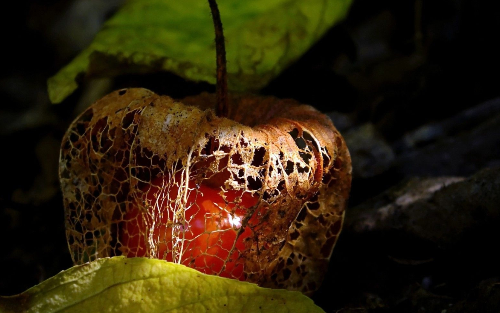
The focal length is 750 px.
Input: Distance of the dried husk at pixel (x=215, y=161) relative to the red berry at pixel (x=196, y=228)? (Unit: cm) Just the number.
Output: 1.0
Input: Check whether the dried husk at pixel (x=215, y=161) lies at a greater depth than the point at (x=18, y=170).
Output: no
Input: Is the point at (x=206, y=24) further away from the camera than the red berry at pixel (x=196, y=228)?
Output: yes
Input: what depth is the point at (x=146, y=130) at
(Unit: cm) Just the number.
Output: 9.9
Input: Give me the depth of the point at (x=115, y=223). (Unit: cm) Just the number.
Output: 10.7
